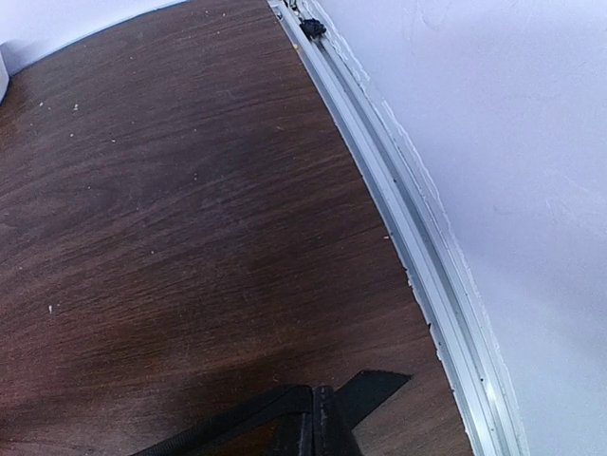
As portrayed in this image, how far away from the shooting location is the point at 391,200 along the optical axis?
0.224m

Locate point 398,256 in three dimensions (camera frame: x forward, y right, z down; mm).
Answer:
(206, 60, 20)

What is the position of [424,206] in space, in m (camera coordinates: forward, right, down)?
(0.249, 0.094, -0.016)

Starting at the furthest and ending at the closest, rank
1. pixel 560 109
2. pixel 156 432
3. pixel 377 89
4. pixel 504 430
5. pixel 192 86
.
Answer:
pixel 377 89, pixel 192 86, pixel 504 430, pixel 156 432, pixel 560 109

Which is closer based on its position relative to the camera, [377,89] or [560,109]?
[560,109]

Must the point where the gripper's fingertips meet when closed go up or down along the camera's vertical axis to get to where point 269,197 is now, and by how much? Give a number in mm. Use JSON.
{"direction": "up", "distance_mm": 74}

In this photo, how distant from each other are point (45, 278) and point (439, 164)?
321 millimetres

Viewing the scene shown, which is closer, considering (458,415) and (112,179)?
(458,415)

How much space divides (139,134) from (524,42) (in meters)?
0.275

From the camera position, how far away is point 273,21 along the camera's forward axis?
0.944 ft

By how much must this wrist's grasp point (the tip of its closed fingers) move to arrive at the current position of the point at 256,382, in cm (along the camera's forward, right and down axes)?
(8.1, -3.2, 3.7)

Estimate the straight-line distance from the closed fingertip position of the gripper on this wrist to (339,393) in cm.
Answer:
9.3

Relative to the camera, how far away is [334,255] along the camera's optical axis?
203 mm

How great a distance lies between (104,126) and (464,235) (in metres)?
0.314

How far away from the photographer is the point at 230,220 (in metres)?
0.207

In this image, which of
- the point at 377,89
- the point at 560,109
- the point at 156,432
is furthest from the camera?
the point at 377,89

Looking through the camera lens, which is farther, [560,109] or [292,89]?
[292,89]

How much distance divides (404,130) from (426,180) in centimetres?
5.0

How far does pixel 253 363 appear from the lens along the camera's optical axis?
17.7 centimetres

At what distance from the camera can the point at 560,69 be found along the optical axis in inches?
4.50

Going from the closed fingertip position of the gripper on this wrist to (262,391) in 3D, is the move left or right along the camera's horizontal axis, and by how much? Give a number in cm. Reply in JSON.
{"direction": "left", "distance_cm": 2.9}

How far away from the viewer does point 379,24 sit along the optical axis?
0.812 ft

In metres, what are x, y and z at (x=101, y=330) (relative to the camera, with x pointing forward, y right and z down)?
(0.175, -0.137, 0.069)

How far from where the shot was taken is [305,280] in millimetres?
196

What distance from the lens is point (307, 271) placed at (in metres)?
0.199

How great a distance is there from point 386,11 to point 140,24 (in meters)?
0.271

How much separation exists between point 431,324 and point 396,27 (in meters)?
0.234
